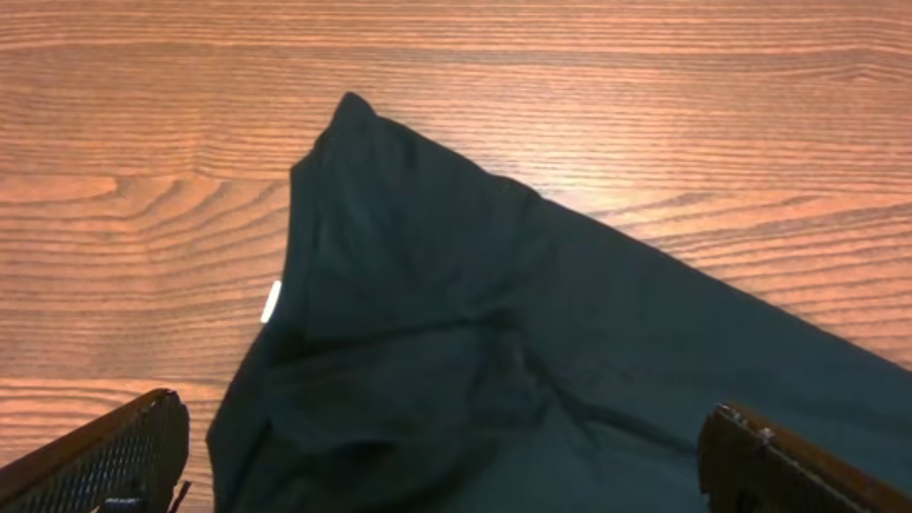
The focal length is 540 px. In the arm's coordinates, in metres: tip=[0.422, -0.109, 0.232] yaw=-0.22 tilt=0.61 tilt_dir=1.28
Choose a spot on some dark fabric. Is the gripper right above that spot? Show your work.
Dark fabric: at (496, 360)
Going straight down, the gripper lands at: (426, 346)
Offset right in the image ~ 0.043 m
Offset up in the image ~ -0.008 m
Image right, in the arm's axes = (cos(yaw), sin(yaw)) = (cos(-0.22), sin(-0.22)) = (0.976, -0.218)
Image up, in the arm's axes = (-sin(yaw), cos(yaw)) = (0.218, 0.976)
Move = offset right * image right + offset up * image up = 0.043 * (0.976, -0.218) + (-0.008) * (0.218, 0.976) = (0.040, -0.017) m
Goal = tip + move = (0.422, -0.109) + (0.040, -0.017) = (0.462, -0.126) m
Length of the move = sqrt(0.040**2 + (-0.017)**2) = 0.043 m
Lined up (within 0.02 m)? 0.043 >= 0.02, so no
